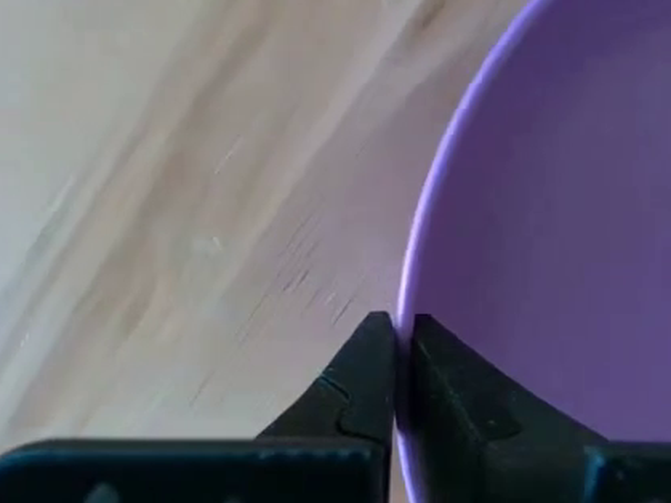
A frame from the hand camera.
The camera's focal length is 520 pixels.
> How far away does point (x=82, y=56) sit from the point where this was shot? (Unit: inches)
approximately 4.9 in
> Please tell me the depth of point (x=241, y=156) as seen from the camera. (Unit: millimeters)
approximately 131 mm
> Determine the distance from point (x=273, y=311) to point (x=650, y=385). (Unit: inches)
approximately 3.9 in
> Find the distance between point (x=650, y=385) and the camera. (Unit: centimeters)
approximately 12.7 cm
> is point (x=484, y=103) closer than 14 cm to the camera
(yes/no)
yes
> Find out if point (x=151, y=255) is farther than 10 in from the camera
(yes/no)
no
